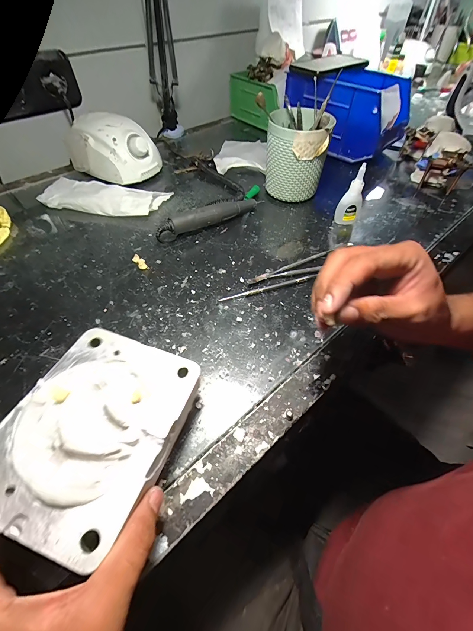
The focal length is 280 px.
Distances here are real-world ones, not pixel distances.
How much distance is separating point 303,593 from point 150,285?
41.3 centimetres

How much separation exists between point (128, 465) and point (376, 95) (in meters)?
0.622

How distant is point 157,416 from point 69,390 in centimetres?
7.0

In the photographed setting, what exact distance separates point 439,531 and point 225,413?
188mm

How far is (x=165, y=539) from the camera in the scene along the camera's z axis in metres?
0.201

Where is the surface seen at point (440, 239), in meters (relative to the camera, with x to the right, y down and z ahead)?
(0.301, -0.112, 0.415)

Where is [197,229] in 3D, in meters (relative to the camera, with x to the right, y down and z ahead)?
(-0.058, -0.128, 0.421)

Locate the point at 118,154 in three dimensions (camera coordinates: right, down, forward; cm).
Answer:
(-19.6, -26.6, 46.4)

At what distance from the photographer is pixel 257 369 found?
11.26 inches

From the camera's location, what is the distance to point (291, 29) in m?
0.653

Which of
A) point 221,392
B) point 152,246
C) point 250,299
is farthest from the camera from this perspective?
point 152,246

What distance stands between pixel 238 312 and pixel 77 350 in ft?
0.554

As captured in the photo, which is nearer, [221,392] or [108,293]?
[221,392]

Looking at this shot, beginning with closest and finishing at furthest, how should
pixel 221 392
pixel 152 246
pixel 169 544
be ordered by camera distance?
pixel 169 544, pixel 221 392, pixel 152 246

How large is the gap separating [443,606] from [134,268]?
0.407m

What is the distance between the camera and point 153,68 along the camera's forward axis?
528 mm

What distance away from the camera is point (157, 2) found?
1.460ft

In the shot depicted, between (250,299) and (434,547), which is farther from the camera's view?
(250,299)

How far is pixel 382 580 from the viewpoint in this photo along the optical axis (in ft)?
0.723

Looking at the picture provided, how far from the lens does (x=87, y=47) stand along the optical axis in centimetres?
63.7

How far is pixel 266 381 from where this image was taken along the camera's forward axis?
0.912 ft

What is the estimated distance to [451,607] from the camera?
0.170 m

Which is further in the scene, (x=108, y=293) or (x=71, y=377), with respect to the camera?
(x=108, y=293)
